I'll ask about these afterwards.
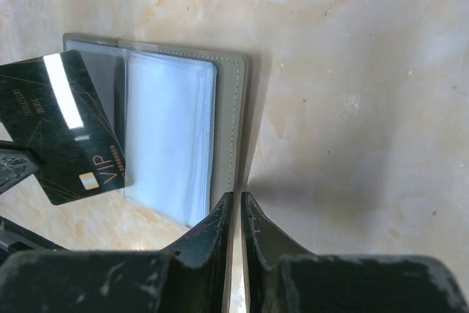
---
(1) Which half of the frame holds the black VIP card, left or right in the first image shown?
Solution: left
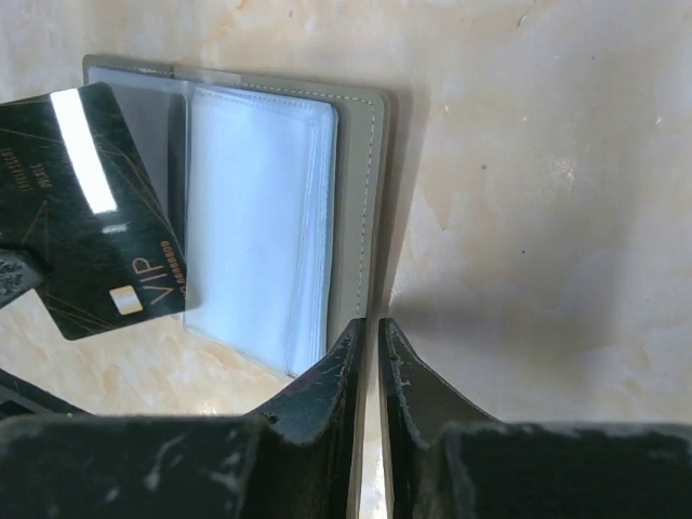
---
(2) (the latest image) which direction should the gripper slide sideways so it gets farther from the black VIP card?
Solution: right
